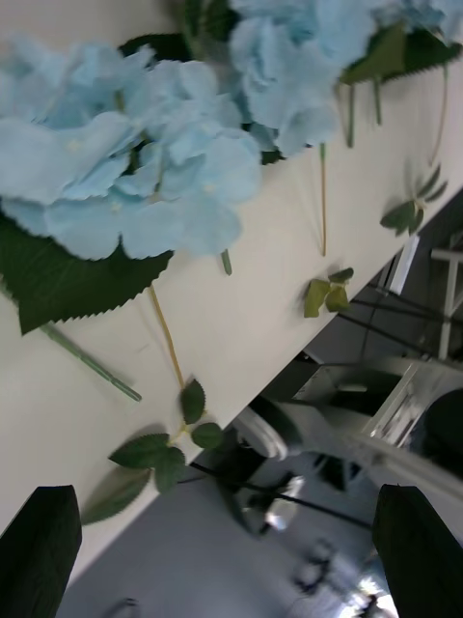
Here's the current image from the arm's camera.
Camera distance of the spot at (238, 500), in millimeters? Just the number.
1599
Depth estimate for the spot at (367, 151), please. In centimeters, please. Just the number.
45.8
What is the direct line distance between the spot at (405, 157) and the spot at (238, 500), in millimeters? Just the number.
1498
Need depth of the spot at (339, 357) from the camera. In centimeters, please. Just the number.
217.4
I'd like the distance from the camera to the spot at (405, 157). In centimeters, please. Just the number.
53.0
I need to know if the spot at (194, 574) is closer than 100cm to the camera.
no
